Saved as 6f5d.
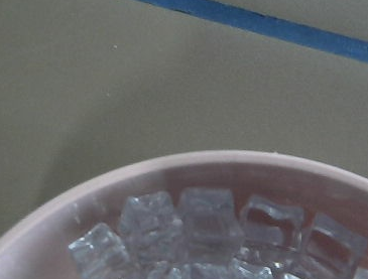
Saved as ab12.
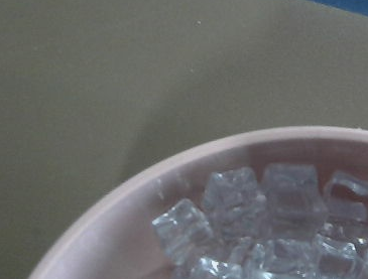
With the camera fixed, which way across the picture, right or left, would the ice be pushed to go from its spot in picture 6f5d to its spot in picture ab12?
right
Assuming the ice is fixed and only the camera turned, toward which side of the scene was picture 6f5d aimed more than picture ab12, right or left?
right
